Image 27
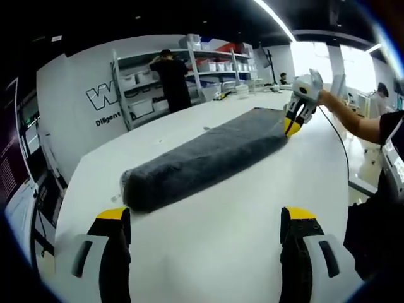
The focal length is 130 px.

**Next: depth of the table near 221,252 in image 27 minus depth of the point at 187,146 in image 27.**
-27.9 cm

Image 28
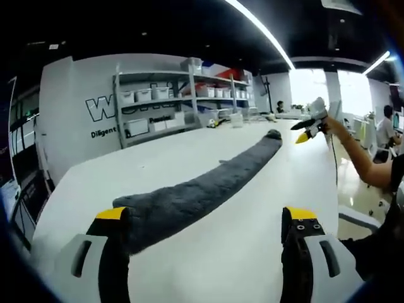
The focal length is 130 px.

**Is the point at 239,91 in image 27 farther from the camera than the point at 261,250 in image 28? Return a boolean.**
true

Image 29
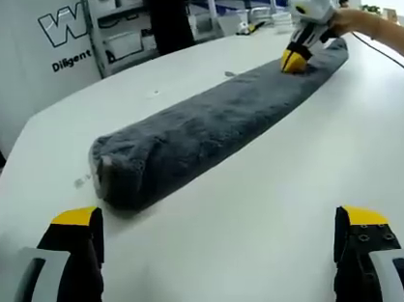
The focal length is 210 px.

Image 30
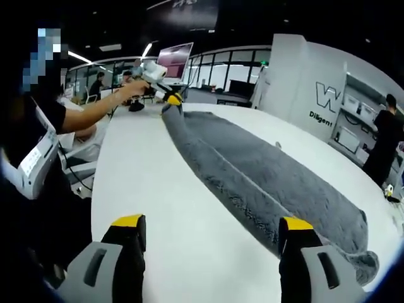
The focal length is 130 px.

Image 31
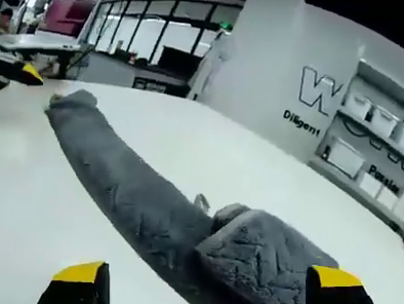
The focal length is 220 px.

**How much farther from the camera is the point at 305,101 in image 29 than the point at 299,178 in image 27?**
9.7 cm

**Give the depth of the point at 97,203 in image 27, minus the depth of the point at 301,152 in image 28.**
-18.8 cm

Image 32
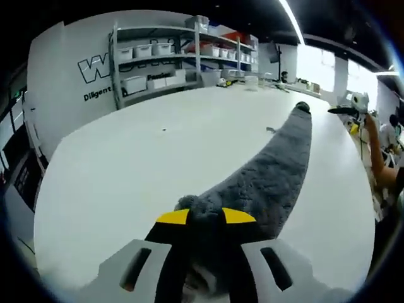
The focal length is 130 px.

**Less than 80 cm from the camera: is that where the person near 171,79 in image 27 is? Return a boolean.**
false

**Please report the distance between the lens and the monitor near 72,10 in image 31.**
49.9 cm

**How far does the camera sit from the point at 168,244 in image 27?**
14.1 cm

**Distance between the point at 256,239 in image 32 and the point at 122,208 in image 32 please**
18.4 cm

